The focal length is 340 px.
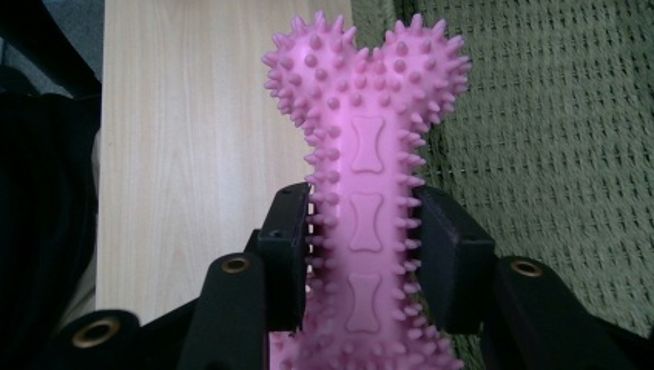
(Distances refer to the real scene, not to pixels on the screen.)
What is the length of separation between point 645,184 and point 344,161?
308 millimetres

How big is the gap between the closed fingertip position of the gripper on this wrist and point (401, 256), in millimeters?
39

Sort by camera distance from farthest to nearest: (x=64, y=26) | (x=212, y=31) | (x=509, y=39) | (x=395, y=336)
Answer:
1. (x=64, y=26)
2. (x=212, y=31)
3. (x=509, y=39)
4. (x=395, y=336)

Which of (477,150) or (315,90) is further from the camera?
(477,150)

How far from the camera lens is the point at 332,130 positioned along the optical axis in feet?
0.255

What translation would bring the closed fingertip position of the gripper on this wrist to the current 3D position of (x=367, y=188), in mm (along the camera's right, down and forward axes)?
(1, -6, -36)

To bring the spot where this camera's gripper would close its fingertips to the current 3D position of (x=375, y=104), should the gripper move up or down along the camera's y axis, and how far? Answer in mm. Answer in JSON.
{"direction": "up", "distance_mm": 25}

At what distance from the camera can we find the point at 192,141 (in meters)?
0.295

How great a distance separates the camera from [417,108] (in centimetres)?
7.9

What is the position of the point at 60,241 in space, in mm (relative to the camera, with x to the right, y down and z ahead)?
(-267, 57, 335)

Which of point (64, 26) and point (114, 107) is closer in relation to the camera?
point (114, 107)

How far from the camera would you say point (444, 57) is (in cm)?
8.0

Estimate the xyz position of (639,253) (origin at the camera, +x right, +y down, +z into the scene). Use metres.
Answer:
(0.235, 0.052, 0.251)

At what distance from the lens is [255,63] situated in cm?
30.9

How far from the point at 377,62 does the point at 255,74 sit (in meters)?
0.252

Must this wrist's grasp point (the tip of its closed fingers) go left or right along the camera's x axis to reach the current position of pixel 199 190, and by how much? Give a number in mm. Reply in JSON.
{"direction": "left", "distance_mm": 116}

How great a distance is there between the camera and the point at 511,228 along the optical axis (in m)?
0.259

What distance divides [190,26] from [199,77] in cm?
5.7

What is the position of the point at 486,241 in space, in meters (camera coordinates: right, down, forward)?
(0.030, 0.011, 0.063)

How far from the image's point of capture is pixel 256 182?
283 millimetres

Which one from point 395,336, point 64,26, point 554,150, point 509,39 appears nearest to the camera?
point 395,336

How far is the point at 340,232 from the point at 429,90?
1.56 inches

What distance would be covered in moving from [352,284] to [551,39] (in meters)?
0.329

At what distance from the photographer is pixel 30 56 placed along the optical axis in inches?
18.46

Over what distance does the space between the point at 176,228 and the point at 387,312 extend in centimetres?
24.8

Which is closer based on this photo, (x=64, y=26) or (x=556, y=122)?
(x=556, y=122)

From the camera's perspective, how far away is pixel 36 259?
32.2cm
